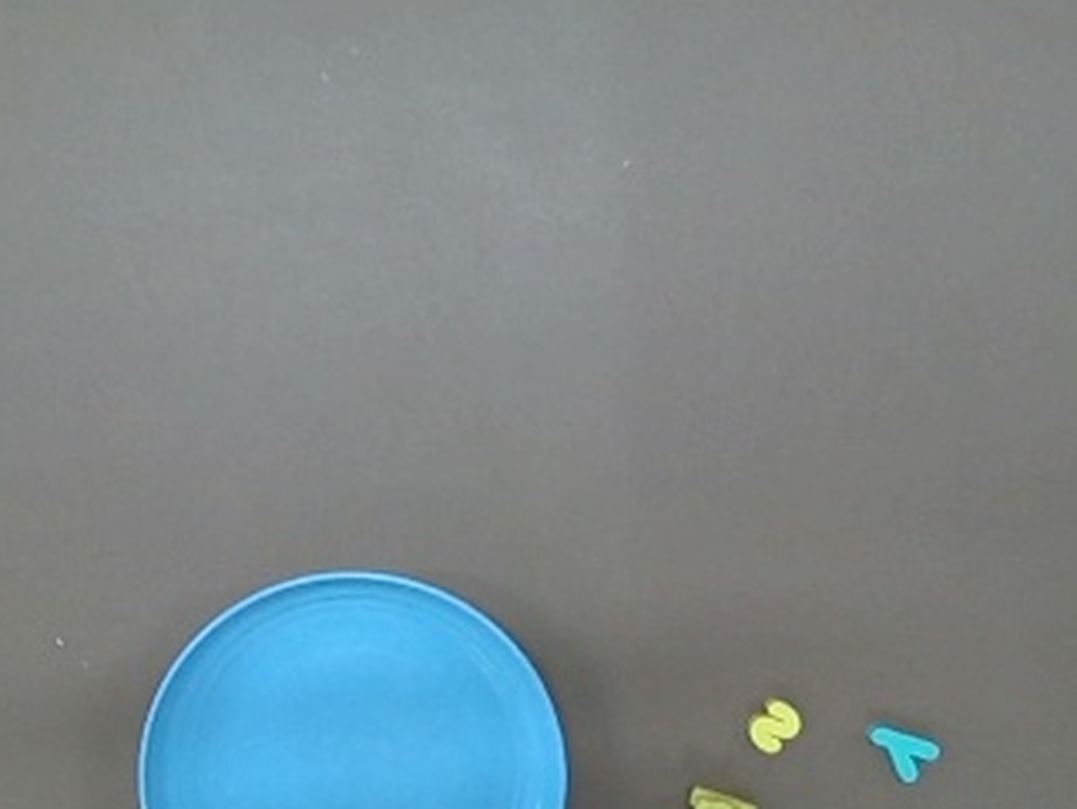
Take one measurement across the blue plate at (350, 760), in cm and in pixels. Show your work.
Real size ~ 19.9 cm
Opposite edges: (139, 778), (565, 778)
Size in the image = 565 - 139 = 426 px
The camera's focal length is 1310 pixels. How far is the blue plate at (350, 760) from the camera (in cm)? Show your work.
Distance = focal length * real size / size in the image = 1310 * 19.9 / 426 = 61.2 cm
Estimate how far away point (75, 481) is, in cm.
61.1
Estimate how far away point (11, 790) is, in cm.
62.7
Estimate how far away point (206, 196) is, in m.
0.60
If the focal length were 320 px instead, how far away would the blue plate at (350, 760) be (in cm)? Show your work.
Distance = focal length * real size / size in the image = 320 * 19.9 / 426 = 14.9 cm
